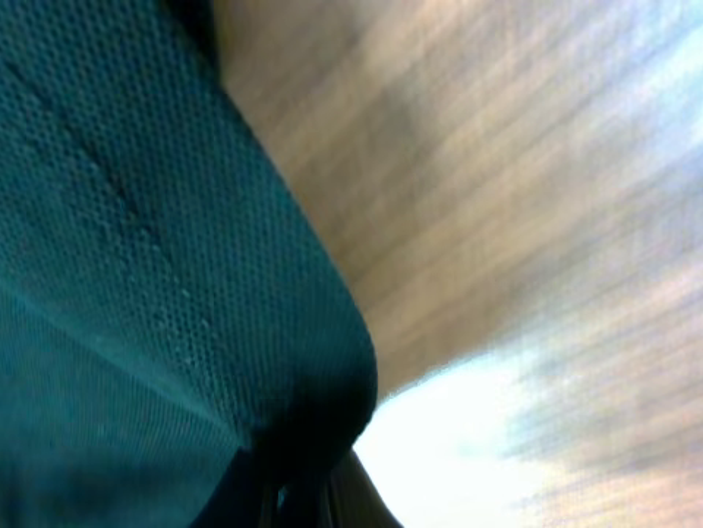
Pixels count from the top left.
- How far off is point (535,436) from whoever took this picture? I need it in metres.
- 0.091m
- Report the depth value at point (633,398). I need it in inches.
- 3.3in
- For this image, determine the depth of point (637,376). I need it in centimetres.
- 8.1cm
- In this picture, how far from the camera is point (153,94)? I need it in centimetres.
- 5.9cm
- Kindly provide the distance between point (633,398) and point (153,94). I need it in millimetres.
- 88mm
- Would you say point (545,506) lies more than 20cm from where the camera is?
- no
